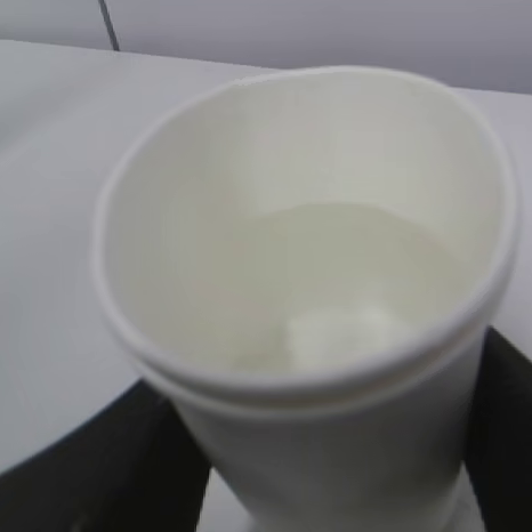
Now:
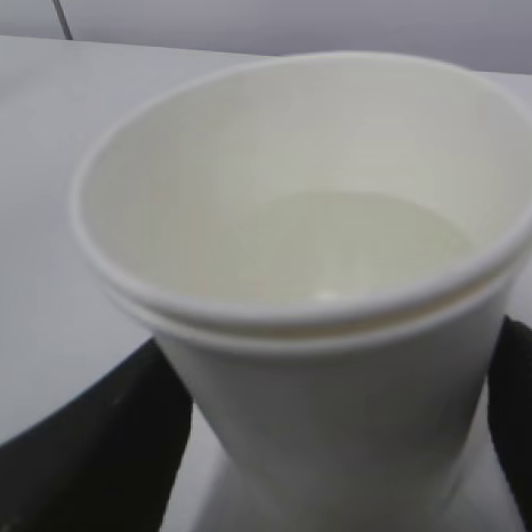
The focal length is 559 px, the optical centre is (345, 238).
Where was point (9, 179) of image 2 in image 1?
[63, 194]
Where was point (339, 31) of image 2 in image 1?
[378, 49]
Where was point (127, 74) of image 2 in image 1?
[172, 88]
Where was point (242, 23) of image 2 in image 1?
[283, 39]
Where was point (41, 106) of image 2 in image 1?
[91, 119]
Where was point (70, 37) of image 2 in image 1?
[116, 47]
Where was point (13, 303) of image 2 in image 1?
[70, 320]
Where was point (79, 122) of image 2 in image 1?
[127, 137]
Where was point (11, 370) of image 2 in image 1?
[71, 387]
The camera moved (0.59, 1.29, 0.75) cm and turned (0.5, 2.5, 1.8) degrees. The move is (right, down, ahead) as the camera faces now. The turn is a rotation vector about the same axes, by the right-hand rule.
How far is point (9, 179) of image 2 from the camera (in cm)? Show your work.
In image 1: (63, 194)
Lens distortion: small
Without the rotation = (63, 194) rotated by (-0.5, -2.5, -1.8) degrees = (31, 207)
Shift in y = 207 − 179 = 28 px
Pixels from centre = 207 − 238 = -31 px
Depth = (focal length × move down − pixels from centre × move ahead) / shift = (559 × 1.29 − (-31) × 0.75) / 28 = (721.11 − (-23.25)) / 28 = 744.36 / 28 = 26.6 cm
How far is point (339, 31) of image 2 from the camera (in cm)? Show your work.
In image 1: (378, 49)
Lens distortion: small
Without the rotation = (378, 49) rotated by (-0.5, -2.5, -1.8) degrees = (348, 54)
Shift in y = 54 − 31 = 23 px
Pixels from centre = 54 − 238 = -184 px
Depth = (focal length × move down − pixels from centre × move ahead) / shift = (559 × 1.29 − (-184) × 0.75) / 23 = (721.11 − (-138)) / 23 = 859.11 / 23 = 37.4 cm
